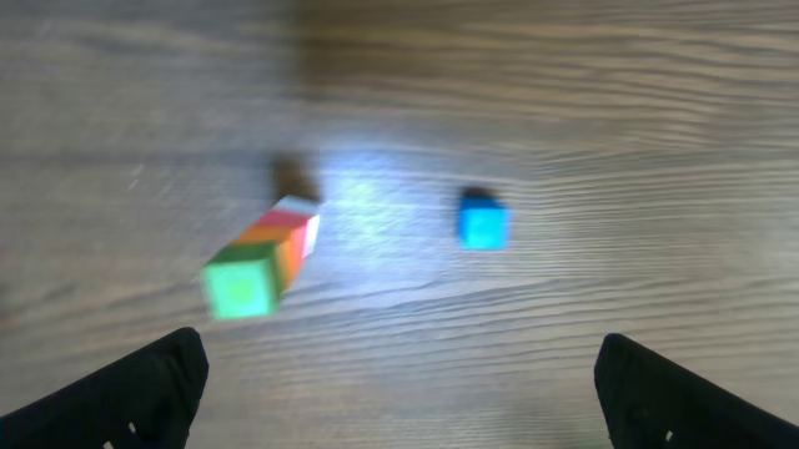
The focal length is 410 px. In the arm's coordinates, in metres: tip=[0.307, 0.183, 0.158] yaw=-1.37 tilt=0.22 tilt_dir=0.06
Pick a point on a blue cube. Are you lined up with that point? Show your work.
Blue cube: at (483, 213)
Spot straight below the gripper: (393, 202)
Offset right in the picture ≈ 0.054 m
Offset up in the picture ≈ 0.000 m
Picture right, in the arm's axes = (cos(yaw), sin(yaw)) = (cos(-1.37), sin(-1.37)) = (0.199, -0.980)
Picture up, in the arm's axes = (-sin(yaw), cos(yaw)) = (0.980, 0.199)
Move = offset right · picture right + offset up · picture up = 0.054 · (0.199, -0.980) + 0.000 · (0.980, 0.199) = (0.011, -0.053) m
Target = tip + move = (0.307, 0.183) + (0.011, -0.053) = (0.318, 0.130) m
Distance to move = √(0.011² + (-0.053)²) = 0.054 m
Lined up (within 0.02 m)? 0.054 ≥ 0.02, so no
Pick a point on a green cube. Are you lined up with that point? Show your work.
Green cube: at (242, 272)
Spot straight below the gripper: (393, 202)
Offset right in the picture ≈ -0.063 m
Offset up in the picture ≈ -0.008 m
Picture right, in the arm's axes = (cos(yaw), sin(yaw)) = (cos(-1.37), sin(-1.37)) = (0.199, -0.980)
Picture up, in the arm's axes = (-sin(yaw), cos(yaw)) = (0.980, 0.199)
Move = offset right · picture right + offset up · picture up = -0.063 · (0.199, -0.980) + (-0.008) · (0.980, 0.199) = (-0.020, 0.060) m
Target = tip + move = (0.307, 0.183) + (-0.020, 0.060) = (0.287, 0.243) m
Distance to move = √((-0.020)² + 0.060²) = 0.063 m
Lined up (within 0.02 m)? 0.063 ≥ 0.02, so no
